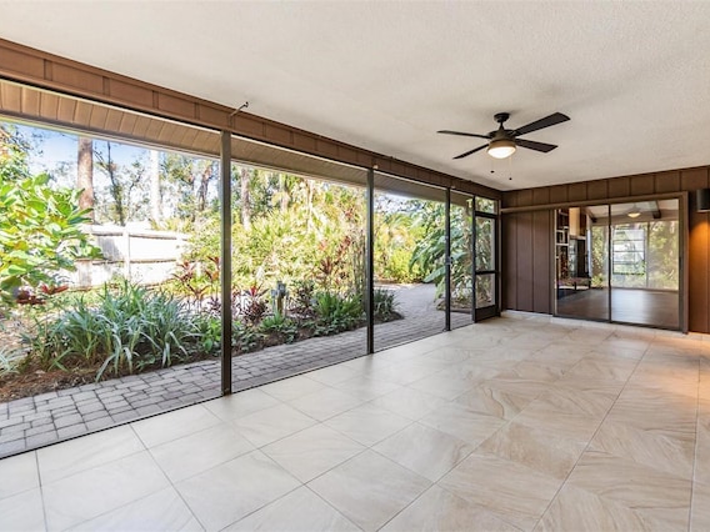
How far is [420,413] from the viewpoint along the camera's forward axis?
293 cm

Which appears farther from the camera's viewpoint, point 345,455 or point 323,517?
point 345,455

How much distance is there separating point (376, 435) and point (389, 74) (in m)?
2.71

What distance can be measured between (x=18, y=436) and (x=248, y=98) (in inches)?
126

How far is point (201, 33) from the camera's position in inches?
90.2

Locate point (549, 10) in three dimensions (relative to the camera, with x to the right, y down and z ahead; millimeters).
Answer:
(1097, -1438, 1947)

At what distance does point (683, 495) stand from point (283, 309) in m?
5.26

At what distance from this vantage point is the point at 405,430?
267 centimetres

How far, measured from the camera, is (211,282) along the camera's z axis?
17.9ft

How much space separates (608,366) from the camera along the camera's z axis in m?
4.03

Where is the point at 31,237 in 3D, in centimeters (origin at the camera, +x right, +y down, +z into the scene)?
(-332, -29, 384)

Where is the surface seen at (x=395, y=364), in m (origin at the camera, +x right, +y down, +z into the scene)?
(0.50, 1.19, 4.30)

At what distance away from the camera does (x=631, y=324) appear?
588 centimetres

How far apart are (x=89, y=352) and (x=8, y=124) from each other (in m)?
2.38

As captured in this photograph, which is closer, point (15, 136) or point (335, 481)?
point (335, 481)

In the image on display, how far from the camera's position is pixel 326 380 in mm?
3791

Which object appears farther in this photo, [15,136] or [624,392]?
[15,136]

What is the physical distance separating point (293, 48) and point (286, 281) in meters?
4.40

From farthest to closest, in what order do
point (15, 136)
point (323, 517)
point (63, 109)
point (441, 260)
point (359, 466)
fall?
point (441, 260) > point (15, 136) > point (63, 109) > point (359, 466) > point (323, 517)

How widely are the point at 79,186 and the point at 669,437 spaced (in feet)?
20.4

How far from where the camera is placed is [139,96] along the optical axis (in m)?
2.94

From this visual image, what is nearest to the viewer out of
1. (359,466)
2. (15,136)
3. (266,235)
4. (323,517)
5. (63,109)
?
(323,517)

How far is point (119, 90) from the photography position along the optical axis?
285cm
